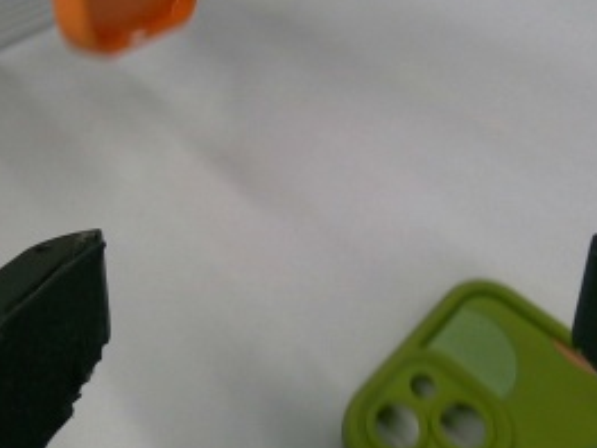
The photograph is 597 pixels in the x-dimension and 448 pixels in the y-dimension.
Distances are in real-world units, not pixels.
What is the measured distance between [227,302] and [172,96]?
121mm

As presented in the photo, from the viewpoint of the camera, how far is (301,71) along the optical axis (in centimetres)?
24.9

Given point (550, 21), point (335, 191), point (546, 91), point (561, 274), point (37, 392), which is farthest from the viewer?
point (550, 21)

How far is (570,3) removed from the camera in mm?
273

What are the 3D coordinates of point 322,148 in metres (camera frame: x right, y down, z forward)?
(0.010, -0.034, 0.216)

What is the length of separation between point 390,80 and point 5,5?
9.81 inches

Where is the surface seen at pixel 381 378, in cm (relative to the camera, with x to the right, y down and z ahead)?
(2.4, 4.6, 14.6)

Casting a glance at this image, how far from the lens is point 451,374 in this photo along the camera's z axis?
14.6cm

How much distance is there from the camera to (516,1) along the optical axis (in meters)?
0.277

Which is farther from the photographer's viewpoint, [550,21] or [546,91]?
[550,21]

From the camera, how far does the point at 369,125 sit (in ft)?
0.735

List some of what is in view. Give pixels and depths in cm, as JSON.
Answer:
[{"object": "green phone case", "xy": [478, 415], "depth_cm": 14.1}]

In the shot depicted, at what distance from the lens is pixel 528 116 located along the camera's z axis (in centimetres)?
22.2

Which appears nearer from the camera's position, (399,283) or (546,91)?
(399,283)

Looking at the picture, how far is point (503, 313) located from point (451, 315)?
1.7 centimetres

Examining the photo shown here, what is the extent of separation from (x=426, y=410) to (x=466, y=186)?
0.315 ft

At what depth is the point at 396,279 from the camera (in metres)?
0.177

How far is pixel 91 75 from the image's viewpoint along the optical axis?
10.13 inches
